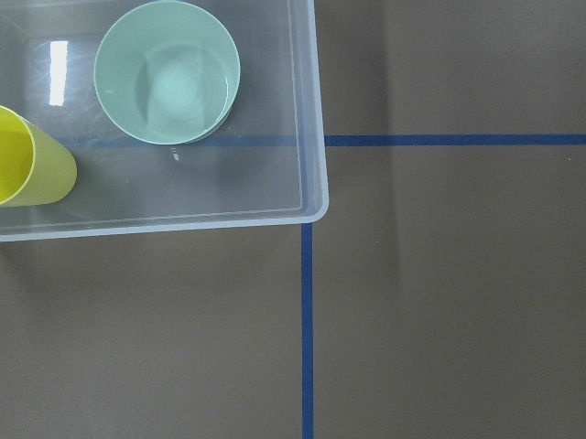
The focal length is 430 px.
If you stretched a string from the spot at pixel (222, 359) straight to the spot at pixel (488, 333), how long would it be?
The real-world distance between the spot at pixel (222, 359) and the spot at pixel (488, 333) is approximately 24.1 centimetres.
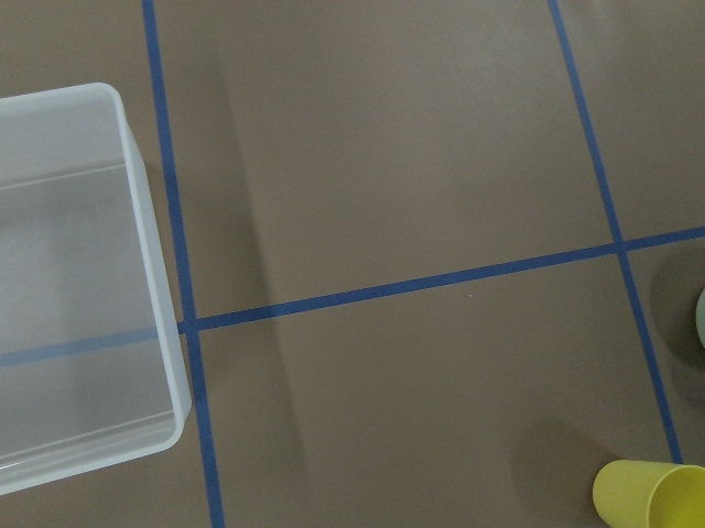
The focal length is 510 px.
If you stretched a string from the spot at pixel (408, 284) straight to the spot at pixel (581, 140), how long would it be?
The real-world distance between the spot at pixel (408, 284) and the spot at pixel (581, 140) is approximately 23.8 centimetres.
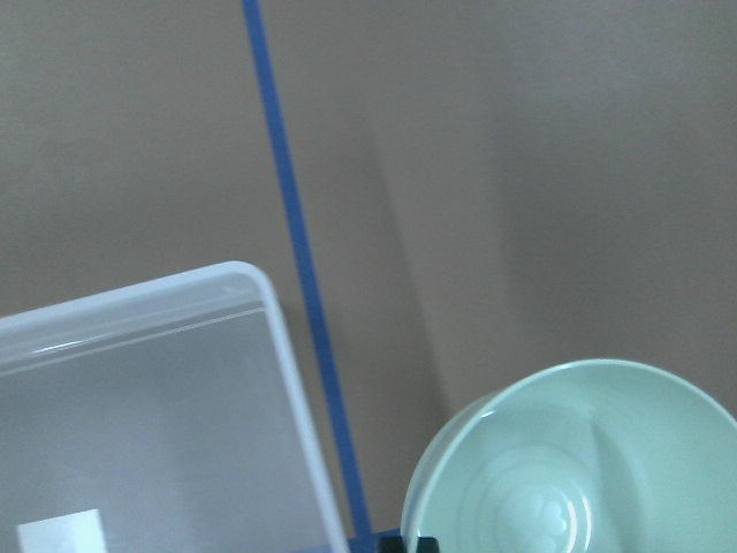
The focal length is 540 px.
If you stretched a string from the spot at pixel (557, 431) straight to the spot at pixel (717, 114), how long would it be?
The real-world distance between the spot at pixel (557, 431) and the spot at pixel (717, 114) is approximately 25.3 centimetres.
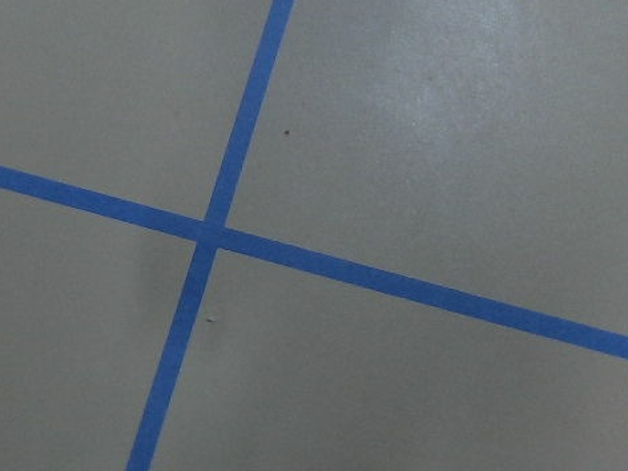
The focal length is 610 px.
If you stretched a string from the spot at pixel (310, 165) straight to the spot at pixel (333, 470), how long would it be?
The real-world distance between the spot at pixel (310, 165) and the spot at pixel (333, 470) is approximately 13.9 centimetres.
